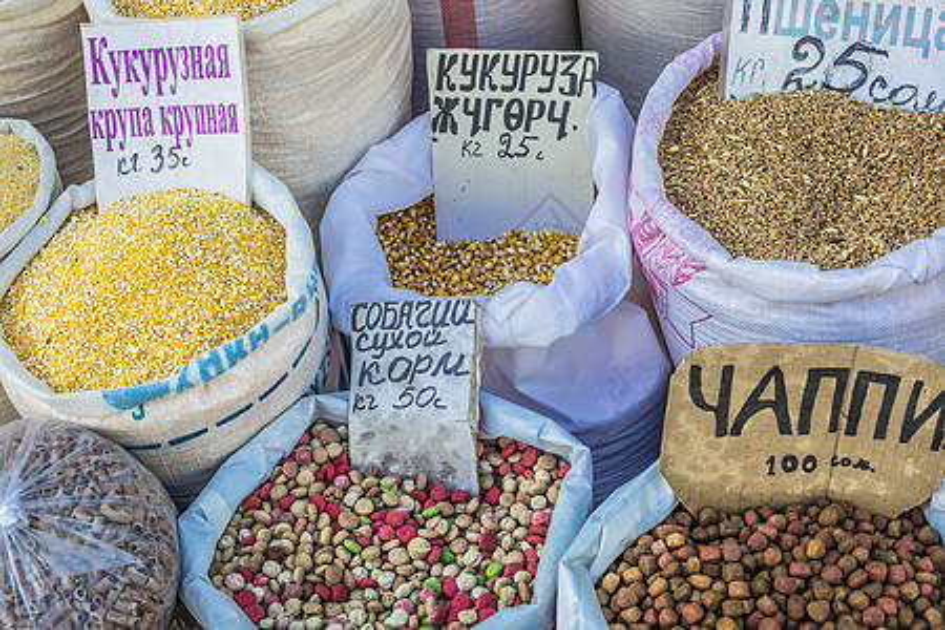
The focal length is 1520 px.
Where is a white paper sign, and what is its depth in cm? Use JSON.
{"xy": [166, 108], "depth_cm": 190.9}
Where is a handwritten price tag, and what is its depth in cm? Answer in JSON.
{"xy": [509, 139], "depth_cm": 206.2}
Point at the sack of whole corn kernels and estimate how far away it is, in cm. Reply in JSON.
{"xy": [528, 320], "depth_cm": 183.1}
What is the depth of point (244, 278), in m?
1.80
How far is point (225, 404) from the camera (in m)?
1.73
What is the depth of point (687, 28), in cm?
216.0
